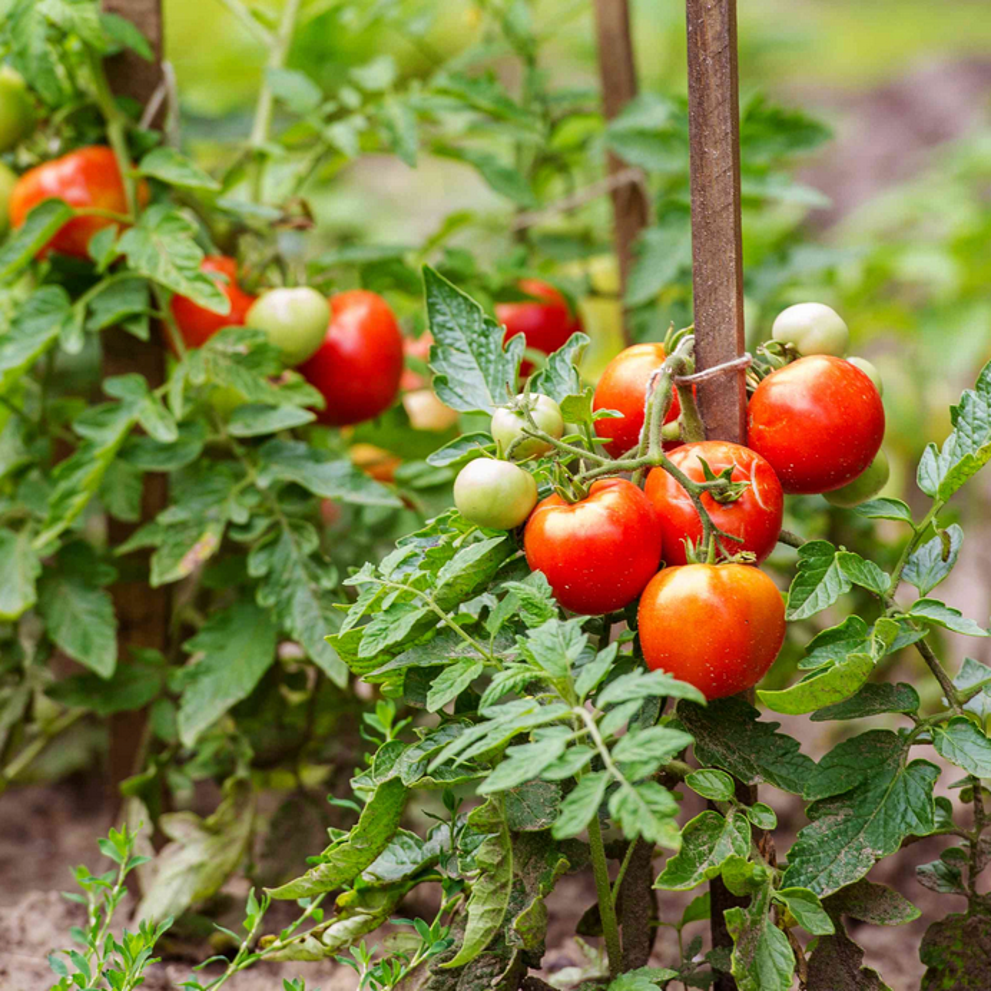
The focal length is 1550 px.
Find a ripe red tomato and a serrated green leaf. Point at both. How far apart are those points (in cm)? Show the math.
Ripe red tomato: pixel (712, 626), depth ≈ 69.5 cm
Serrated green leaf: pixel (487, 884), depth ≈ 71.8 cm
Gap in the image plane ≈ 15.7 cm
Depth gap = 71.8 − 69.5 = 2.3 cm
Total distance = √(gap in the image plane² + depth gap²) = √(15.7² + 2.3²) = 15.9 cm
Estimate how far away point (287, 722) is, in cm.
104.8
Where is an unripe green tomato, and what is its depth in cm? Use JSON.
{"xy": [494, 493], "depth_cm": 71.5}
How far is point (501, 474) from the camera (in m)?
0.714
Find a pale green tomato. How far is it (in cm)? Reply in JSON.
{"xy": [292, 321], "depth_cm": 101.4}
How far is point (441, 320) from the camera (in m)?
0.819
